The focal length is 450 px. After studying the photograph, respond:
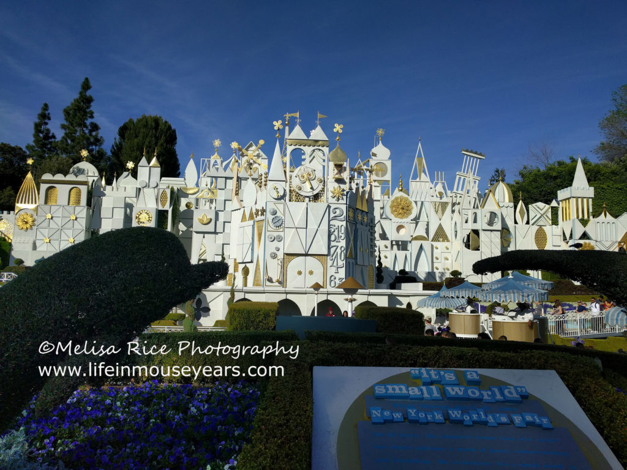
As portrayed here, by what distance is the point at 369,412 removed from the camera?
19.9ft

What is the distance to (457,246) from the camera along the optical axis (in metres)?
46.8

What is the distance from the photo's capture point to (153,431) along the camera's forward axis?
7.78 meters

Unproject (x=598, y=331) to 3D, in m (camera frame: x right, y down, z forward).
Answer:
(14.49, 4.93, 23.02)

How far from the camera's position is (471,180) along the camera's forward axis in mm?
55094

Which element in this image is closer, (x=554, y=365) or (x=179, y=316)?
(x=554, y=365)

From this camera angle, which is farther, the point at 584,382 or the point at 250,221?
the point at 250,221

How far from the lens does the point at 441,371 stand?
22.6 ft

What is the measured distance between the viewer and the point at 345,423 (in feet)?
19.7

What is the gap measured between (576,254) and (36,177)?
5975cm

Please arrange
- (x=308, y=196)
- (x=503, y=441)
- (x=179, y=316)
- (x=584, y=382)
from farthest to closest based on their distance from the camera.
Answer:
(x=308, y=196) > (x=179, y=316) > (x=584, y=382) > (x=503, y=441)

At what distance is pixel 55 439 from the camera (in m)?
7.59

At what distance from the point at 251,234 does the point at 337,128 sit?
10.3m

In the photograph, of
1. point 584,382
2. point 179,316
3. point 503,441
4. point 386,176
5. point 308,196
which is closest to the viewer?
point 503,441

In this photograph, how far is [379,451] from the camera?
5.54 meters

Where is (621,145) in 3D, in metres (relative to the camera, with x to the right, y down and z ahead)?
(41.16, -12.00, 60.56)

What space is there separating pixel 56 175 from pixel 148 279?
4315 cm

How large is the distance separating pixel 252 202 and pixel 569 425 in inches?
1117

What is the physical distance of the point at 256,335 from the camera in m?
11.8

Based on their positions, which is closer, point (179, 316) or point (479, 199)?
point (179, 316)

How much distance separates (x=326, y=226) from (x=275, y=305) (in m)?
11.8

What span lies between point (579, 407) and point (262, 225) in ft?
85.9

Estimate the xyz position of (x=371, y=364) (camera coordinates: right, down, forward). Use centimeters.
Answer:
(108, 239, 837)
